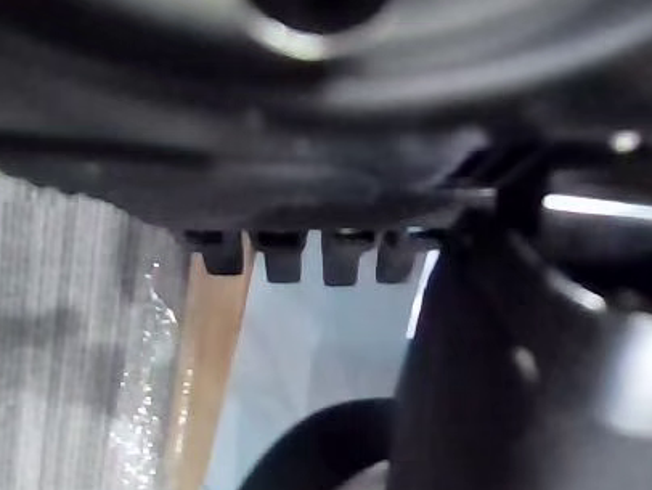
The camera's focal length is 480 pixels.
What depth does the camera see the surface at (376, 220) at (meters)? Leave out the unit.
0.074
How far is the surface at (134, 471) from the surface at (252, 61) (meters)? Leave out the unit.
0.789
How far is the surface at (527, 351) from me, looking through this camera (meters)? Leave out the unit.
0.049
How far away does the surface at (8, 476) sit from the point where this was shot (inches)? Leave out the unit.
23.5
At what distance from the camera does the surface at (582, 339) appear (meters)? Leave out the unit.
0.045
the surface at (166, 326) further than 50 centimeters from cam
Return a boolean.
True
